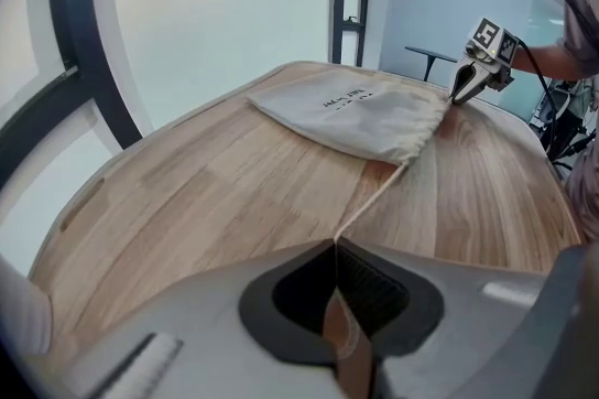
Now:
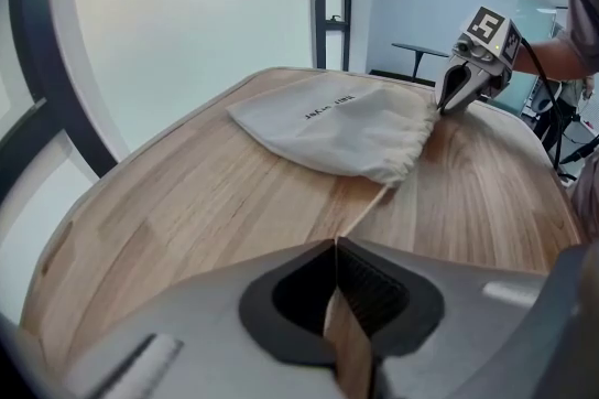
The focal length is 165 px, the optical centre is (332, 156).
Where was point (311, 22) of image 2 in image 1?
[329, 22]
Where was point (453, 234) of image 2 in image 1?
[464, 179]
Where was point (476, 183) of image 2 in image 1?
[479, 153]
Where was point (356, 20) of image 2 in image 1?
[371, 22]
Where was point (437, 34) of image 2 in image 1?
[449, 39]
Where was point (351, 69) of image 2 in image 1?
[367, 68]
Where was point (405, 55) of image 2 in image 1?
[418, 59]
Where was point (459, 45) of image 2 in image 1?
[467, 49]
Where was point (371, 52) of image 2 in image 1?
[385, 54]
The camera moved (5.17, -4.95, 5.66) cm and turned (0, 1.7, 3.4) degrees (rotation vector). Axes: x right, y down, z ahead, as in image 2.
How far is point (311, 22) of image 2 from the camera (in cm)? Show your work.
Match in image 1: (329, 22)
Lens distortion: too large to triangulate
Depth by eye: about 121.1 cm
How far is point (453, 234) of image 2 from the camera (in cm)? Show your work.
Match in image 1: (464, 179)
Lens distortion: too large to triangulate
Depth by eye: about 11.8 cm
